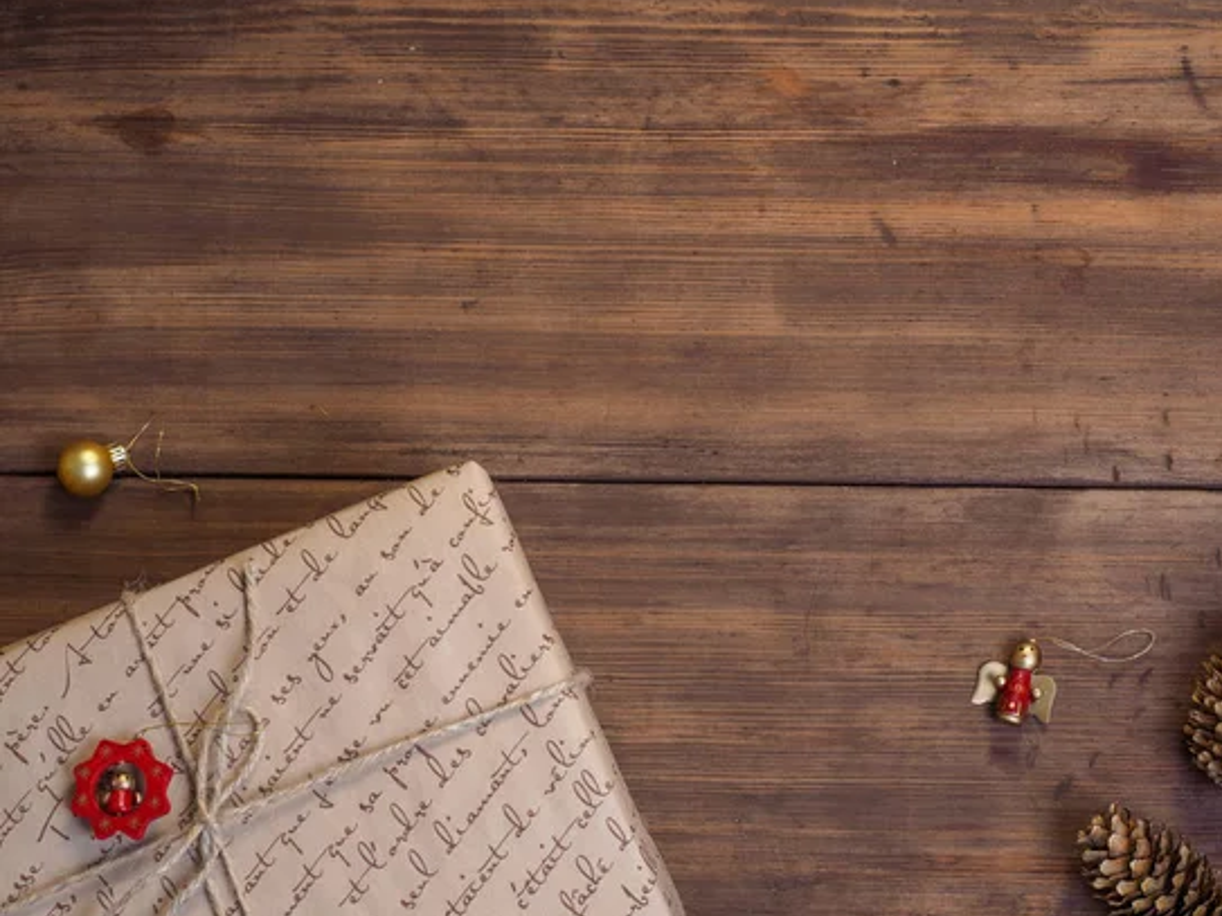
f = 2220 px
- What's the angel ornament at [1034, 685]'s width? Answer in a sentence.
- I'd put it at 1.2 in.
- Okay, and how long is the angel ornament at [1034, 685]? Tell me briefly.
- Roughly 2.8 in at its longest.
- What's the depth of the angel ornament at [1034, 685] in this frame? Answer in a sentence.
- I'd estimate 32.7 in.
